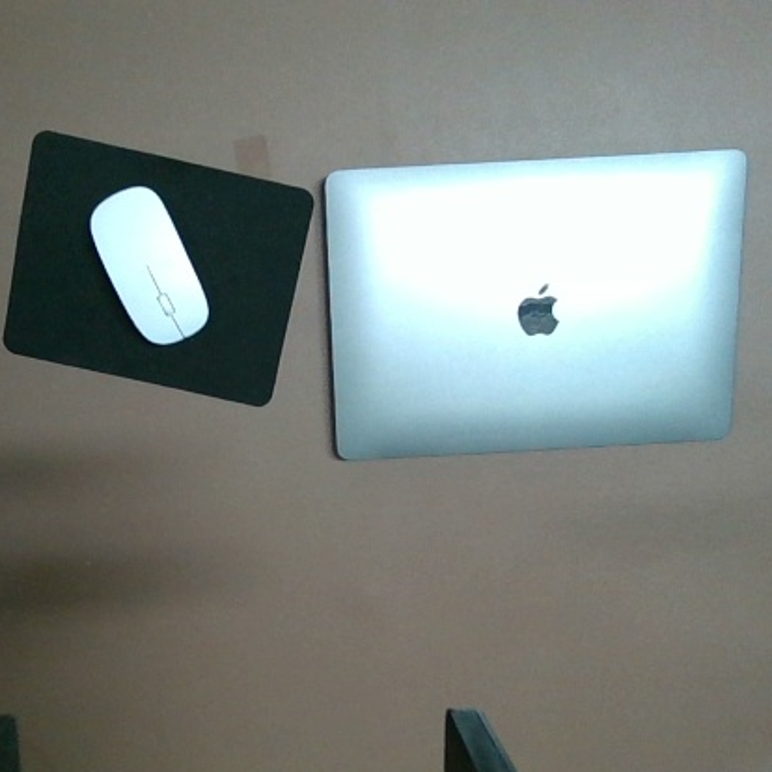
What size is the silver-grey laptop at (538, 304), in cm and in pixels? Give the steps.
Actual size ≈ 30.2 cm
Edges: (331, 315), (737, 294)
Size in the image = √((737 − 331)² + (315 − 294)²) = 407 px
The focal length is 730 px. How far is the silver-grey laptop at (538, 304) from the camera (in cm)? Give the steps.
Distance from the camera = focal length × actual size / size in the image = 730 × 30.2 / 407 = 54.2 cm
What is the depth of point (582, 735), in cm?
60.8
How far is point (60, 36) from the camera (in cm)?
49.9
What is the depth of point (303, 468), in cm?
56.1
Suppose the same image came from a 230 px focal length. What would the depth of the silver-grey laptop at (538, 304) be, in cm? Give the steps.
Distance from the camera = focal length × actual size / size in the image = 230 × 30.2 / 407 = 17.1 cm
